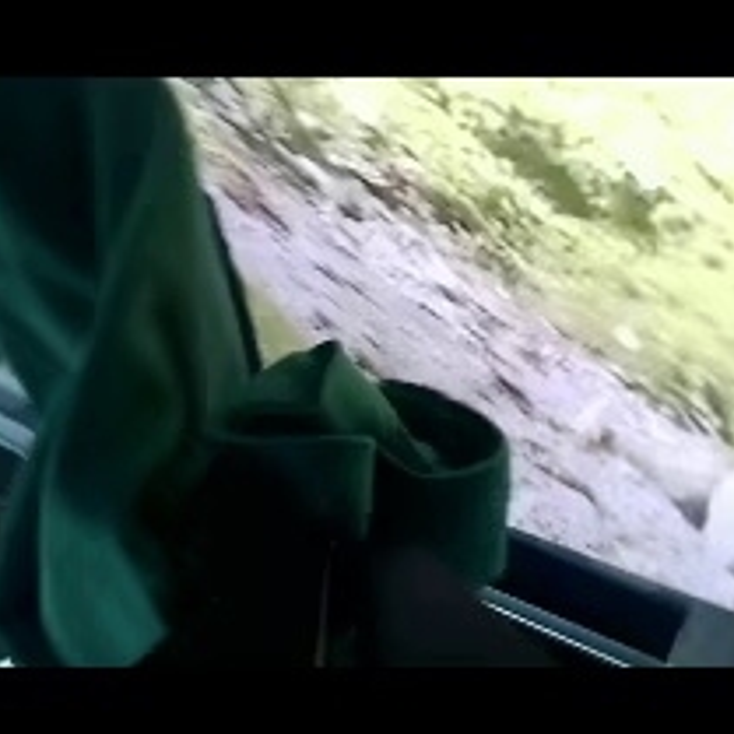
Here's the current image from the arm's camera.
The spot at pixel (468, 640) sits 0.127 metres from the camera.
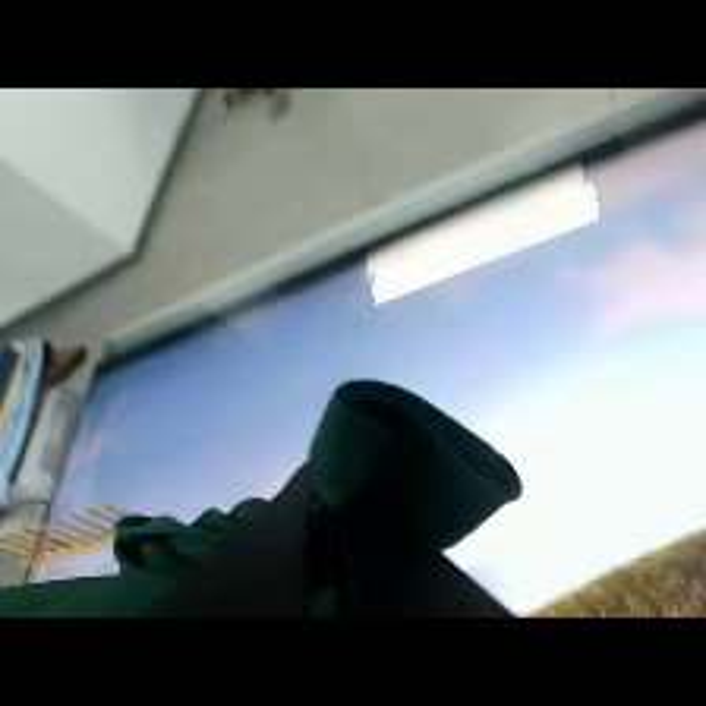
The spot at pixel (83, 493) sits 1.284 metres from the camera.
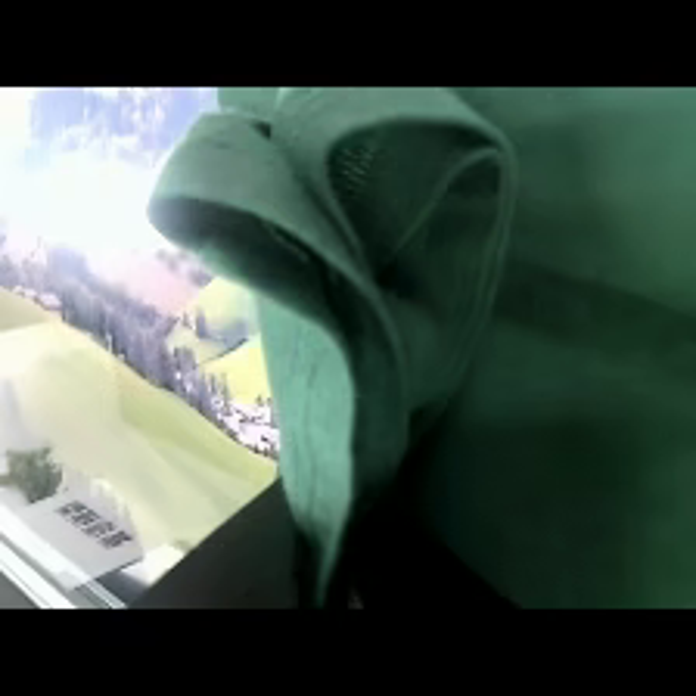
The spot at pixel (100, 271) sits 0.421 metres from the camera.
